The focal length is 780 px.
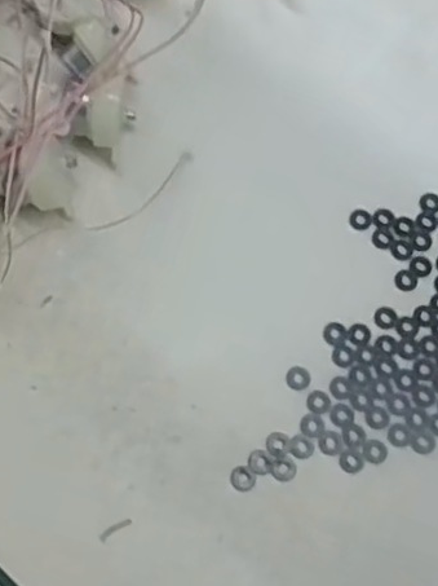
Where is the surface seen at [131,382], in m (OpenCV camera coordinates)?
(-0.039, 0.040, 0.344)

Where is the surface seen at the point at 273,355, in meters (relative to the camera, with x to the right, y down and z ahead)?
(0.024, 0.029, 0.355)

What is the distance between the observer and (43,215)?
360 millimetres

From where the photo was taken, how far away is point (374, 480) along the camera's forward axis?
33.8 cm

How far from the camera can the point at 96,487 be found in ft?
1.060

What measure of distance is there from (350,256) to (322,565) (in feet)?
0.465

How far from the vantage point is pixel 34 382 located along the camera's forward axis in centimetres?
33.8

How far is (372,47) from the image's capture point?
0.417m

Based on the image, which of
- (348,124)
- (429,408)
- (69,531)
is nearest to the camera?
(69,531)

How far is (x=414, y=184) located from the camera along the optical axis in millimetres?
391

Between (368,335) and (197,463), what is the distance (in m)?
0.098

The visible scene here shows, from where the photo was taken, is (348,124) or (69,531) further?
(348,124)

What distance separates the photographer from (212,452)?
336mm

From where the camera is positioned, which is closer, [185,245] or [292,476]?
[292,476]

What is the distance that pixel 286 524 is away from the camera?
32.7 centimetres

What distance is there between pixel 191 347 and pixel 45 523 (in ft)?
0.331

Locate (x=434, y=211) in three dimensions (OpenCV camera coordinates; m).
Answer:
(0.102, -0.038, 0.387)

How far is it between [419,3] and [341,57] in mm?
57

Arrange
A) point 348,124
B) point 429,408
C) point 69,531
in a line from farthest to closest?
point 348,124 → point 429,408 → point 69,531

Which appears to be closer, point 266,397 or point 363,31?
point 266,397

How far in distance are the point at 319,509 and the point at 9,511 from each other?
0.132 m

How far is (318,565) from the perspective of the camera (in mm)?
322

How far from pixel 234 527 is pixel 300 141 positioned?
18.9 centimetres
